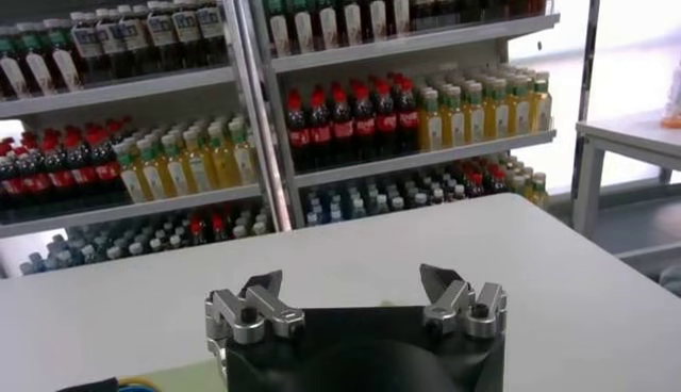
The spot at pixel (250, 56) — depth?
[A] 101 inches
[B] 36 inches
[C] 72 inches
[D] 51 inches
[B] 36 inches
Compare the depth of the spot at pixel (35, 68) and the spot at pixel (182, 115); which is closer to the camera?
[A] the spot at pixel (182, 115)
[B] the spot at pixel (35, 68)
[B] the spot at pixel (35, 68)
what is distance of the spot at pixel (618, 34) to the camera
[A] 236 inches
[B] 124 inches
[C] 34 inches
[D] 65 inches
[D] 65 inches
